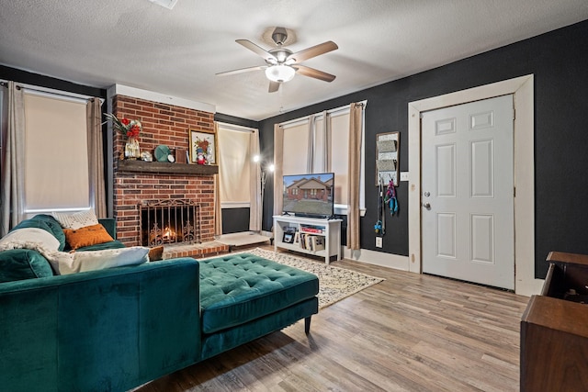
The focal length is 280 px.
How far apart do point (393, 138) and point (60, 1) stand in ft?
11.9

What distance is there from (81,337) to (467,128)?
148 inches

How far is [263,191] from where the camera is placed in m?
5.84

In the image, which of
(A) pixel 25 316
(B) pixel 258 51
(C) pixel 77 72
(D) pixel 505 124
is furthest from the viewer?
(C) pixel 77 72

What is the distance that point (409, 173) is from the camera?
362 cm

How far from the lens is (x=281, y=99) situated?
181 inches

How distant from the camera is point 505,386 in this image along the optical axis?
59.3 inches

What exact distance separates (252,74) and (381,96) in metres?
1.81

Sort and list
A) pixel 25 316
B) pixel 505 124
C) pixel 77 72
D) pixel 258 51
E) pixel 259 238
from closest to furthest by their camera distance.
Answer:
1. pixel 25 316
2. pixel 258 51
3. pixel 505 124
4. pixel 77 72
5. pixel 259 238

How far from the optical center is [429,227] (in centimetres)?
347

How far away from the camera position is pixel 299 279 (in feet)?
6.51

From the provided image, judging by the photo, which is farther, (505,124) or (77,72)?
(77,72)

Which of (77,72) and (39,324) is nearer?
(39,324)

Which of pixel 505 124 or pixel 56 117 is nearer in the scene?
pixel 505 124

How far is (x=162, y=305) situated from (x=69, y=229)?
2.46 meters

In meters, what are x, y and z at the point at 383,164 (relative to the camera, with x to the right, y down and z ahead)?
(1.24, -0.43, 3.85)

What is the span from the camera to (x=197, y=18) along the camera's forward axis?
2.41 m

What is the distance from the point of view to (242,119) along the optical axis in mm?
5727

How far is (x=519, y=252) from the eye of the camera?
9.25 ft

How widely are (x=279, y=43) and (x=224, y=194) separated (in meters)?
3.32

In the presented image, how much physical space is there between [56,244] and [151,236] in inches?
90.8

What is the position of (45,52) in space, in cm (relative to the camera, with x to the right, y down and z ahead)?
(-265, -153, 298)

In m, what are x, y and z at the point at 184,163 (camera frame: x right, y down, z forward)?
(-1.73, -0.51, 4.41)
